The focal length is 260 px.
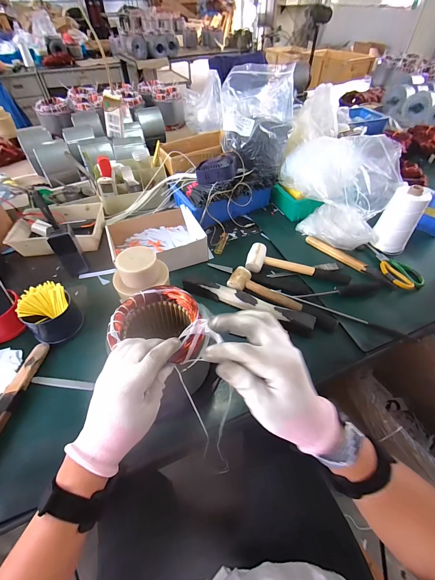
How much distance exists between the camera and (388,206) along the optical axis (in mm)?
713

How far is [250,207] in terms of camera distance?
877 millimetres

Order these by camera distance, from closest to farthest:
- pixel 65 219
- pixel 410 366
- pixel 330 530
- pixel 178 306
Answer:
1. pixel 178 306
2. pixel 330 530
3. pixel 65 219
4. pixel 410 366

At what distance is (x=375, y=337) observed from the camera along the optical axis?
1.870ft

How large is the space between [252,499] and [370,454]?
42.3cm

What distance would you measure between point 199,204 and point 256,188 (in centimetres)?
18.9

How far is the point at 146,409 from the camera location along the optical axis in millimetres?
307

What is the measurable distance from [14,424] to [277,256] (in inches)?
27.36

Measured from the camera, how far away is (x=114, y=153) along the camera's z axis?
937 mm

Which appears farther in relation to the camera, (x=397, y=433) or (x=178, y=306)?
(x=397, y=433)

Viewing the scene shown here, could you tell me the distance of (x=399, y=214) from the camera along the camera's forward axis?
0.69m

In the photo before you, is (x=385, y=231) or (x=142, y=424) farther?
(x=385, y=231)

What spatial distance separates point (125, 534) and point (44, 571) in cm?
40.9

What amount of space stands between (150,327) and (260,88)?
0.80 meters

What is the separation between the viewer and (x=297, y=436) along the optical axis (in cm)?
25.8

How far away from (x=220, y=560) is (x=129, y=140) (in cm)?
121.5

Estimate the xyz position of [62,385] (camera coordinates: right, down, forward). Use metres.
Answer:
(-0.298, 0.183, 0.501)

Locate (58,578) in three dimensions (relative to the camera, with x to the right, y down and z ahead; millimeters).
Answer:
(-150, 273, 247)

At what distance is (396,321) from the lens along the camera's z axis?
0.57 meters

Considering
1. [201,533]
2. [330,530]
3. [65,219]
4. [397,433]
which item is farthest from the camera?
[65,219]

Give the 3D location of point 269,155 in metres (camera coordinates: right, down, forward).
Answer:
(0.164, -0.425, 0.827)

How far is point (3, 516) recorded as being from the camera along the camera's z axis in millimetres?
374

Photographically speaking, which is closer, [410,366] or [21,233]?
[21,233]
